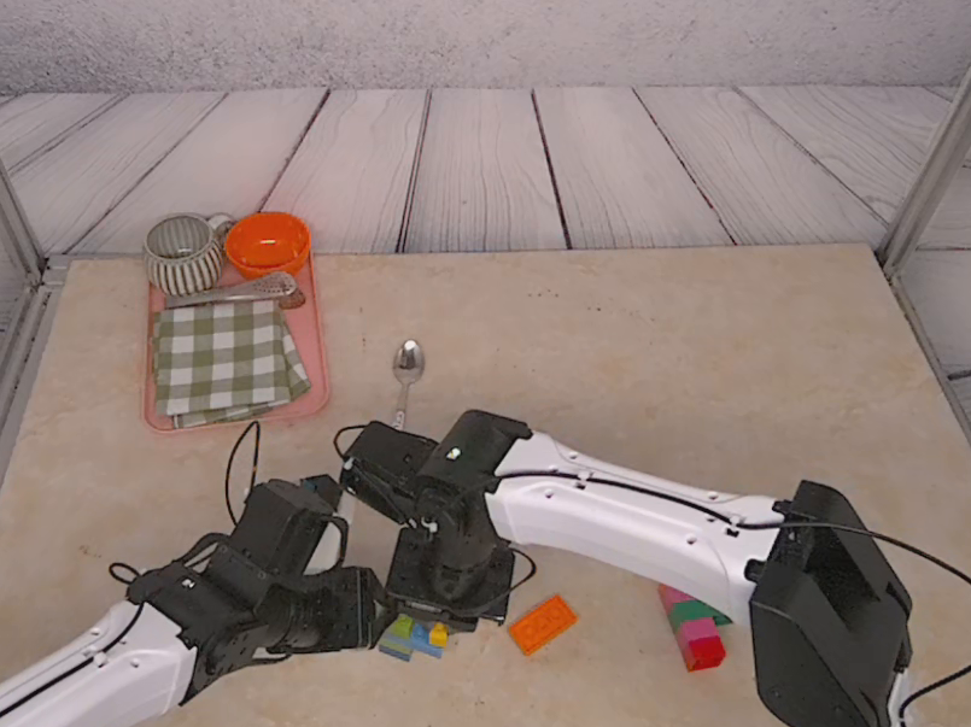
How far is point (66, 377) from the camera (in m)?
1.118
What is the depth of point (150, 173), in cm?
117.1
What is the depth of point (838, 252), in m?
1.254
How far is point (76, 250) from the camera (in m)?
1.269
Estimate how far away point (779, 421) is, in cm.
107.0
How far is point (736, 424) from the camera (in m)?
1.062
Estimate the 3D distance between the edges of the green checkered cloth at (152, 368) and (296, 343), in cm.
17.5
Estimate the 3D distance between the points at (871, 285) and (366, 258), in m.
0.681
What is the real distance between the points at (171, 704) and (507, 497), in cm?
25.0
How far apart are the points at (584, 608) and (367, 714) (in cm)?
23.8
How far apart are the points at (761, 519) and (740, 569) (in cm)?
3.6
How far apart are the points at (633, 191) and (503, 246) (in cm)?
19.0
